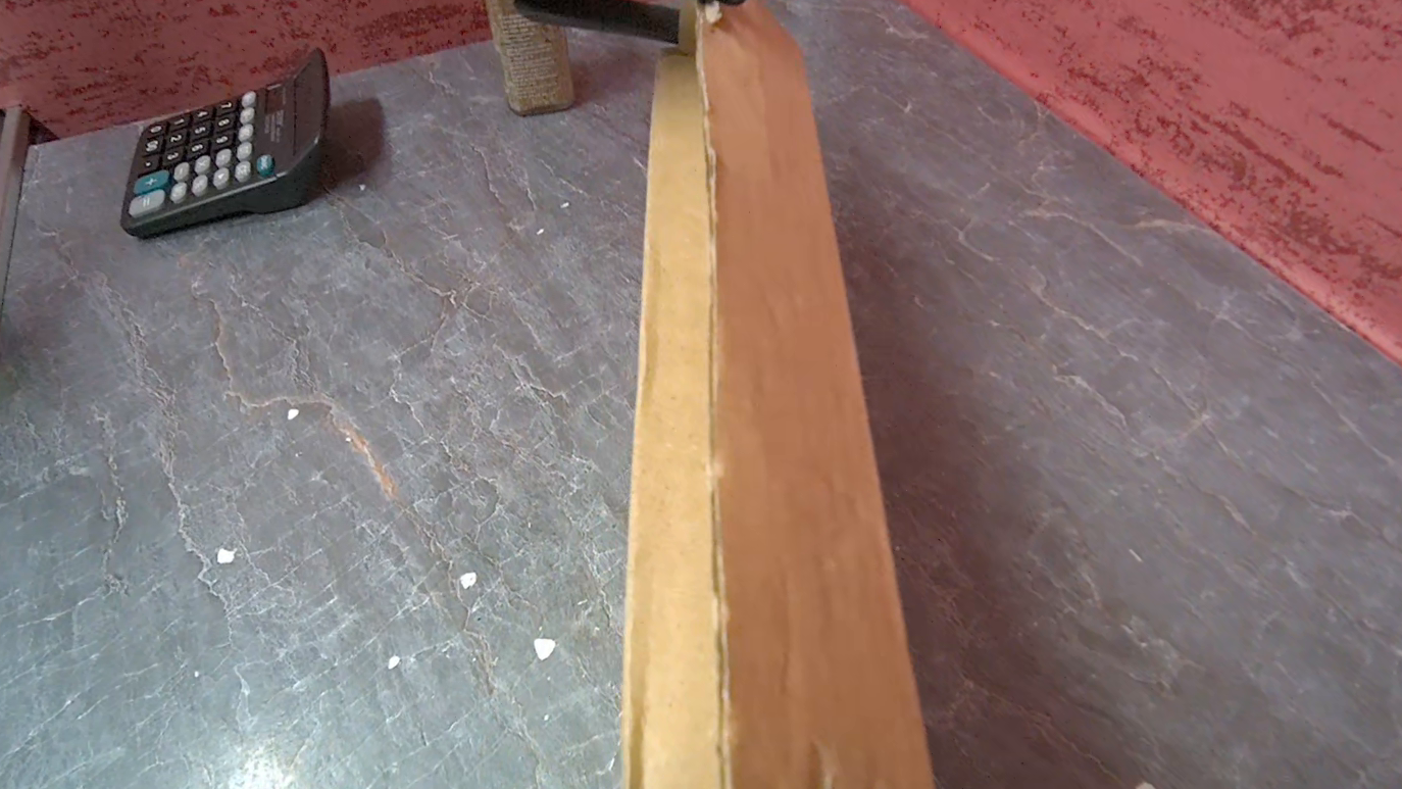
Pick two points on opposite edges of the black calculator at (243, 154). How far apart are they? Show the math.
Real size ≈ 14.2 cm
Edge pixels: (120, 210), (325, 119)
Apparent size = √((325 − 120)² + (210 − 119)²) = 224 px
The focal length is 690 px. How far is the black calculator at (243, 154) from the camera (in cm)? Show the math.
Depth = focal length × real size / apparent size = 690 × 14.2 / 224 = 43.7 cm
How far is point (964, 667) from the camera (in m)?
0.288
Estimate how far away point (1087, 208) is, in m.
0.456
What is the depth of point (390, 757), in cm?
27.1
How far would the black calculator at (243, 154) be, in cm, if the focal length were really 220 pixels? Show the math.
Depth = focal length × real size / apparent size = 220 × 14.2 / 224 = 13.9 cm
